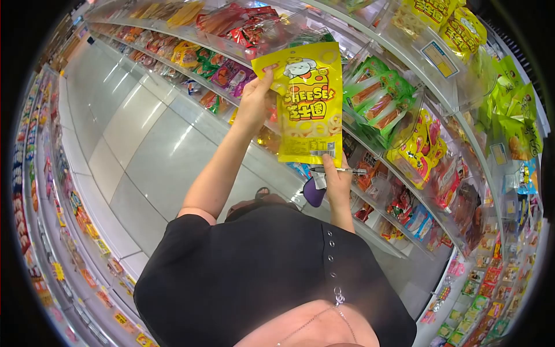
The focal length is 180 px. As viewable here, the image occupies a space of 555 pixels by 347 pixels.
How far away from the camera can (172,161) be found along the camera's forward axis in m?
1.14

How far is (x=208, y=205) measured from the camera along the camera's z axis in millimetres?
324

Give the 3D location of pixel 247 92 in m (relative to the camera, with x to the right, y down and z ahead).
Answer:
(-0.060, -0.144, 0.272)

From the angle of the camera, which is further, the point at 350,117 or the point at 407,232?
the point at 407,232

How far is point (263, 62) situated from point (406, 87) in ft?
1.73

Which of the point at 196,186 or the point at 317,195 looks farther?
the point at 317,195

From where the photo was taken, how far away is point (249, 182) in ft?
4.44

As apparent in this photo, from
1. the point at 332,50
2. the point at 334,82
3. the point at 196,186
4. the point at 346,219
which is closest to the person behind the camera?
the point at 332,50

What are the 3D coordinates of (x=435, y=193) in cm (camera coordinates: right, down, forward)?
(55.8, 5.9, 47.3)

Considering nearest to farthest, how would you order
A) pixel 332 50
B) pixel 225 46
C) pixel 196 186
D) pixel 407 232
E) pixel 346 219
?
pixel 332 50 < pixel 196 186 < pixel 346 219 < pixel 225 46 < pixel 407 232

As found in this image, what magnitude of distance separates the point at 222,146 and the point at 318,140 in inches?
7.07

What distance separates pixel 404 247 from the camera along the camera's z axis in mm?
998

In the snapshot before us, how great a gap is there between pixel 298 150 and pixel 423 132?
1.496 ft

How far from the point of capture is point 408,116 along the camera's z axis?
45.3 centimetres

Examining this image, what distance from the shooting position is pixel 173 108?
1283 millimetres

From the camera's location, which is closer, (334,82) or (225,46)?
(334,82)

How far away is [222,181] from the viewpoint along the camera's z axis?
0.32 metres

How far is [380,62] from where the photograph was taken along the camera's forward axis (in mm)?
449

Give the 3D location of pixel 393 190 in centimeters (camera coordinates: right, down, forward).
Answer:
(54.4, 6.5, 75.6)

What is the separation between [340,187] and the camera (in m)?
0.36

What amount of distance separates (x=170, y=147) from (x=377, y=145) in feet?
4.55

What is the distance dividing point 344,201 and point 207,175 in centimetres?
28.2

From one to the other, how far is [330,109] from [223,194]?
258mm
